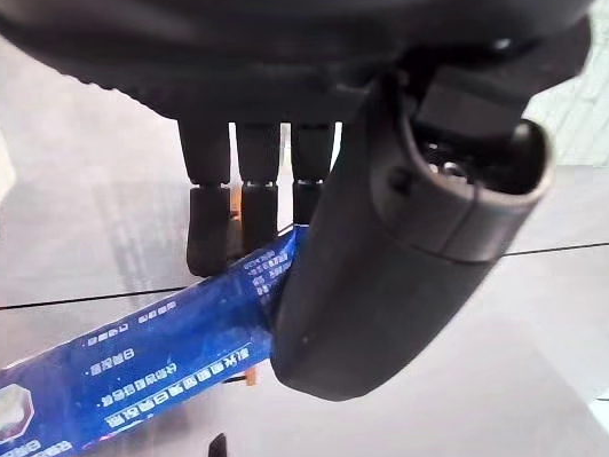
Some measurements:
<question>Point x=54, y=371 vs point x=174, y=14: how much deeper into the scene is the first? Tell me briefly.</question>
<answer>By about 5.5 centimeters.</answer>
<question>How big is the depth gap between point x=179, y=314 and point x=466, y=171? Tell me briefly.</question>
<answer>Roughly 5.3 centimeters farther from the camera.</answer>
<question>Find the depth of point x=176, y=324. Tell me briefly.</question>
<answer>About 10.7 centimeters from the camera.</answer>
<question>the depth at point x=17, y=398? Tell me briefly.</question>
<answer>The depth is 9.3 centimeters.</answer>
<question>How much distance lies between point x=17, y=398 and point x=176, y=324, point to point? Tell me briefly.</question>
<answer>It's about 4.4 centimeters.</answer>
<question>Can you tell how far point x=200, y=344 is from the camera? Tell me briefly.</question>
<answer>Approximately 10.5 centimeters.</answer>
